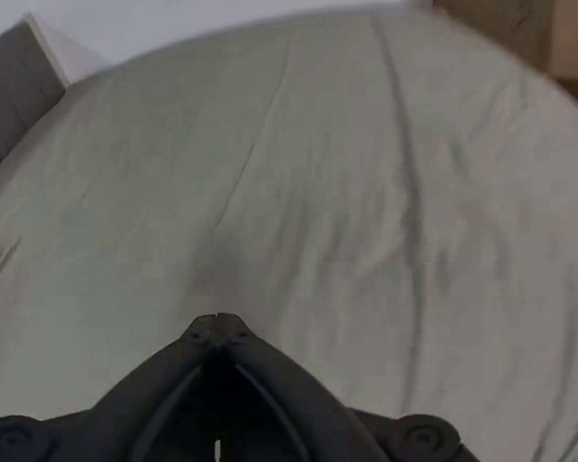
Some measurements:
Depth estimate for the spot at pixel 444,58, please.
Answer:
Approximately 20.8 in.
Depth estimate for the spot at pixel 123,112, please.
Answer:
Approximately 22.6 in.
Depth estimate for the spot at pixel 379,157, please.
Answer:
Approximately 14.6 in.
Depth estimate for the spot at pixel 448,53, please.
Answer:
Approximately 21.3 in.
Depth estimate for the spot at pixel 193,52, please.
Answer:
Approximately 29.3 in.
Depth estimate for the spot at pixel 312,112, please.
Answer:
Approximately 17.7 in.
